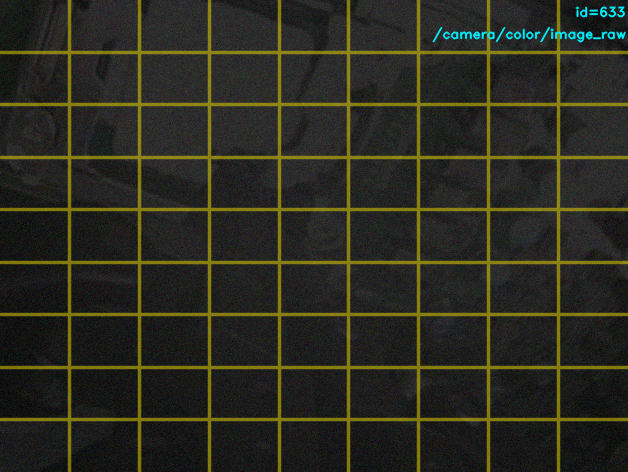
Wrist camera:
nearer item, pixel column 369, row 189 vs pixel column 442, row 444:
Pixel column 442, row 444.
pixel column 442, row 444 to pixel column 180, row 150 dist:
12.3cm.
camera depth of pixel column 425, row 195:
22.7cm.
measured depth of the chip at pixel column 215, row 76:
19.9cm.
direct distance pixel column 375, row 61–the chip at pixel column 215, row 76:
3.7cm.
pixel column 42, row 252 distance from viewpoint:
9.8cm.
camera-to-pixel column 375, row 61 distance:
20.5cm.
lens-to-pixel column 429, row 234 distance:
23.2cm.
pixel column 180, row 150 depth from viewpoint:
20.7cm.
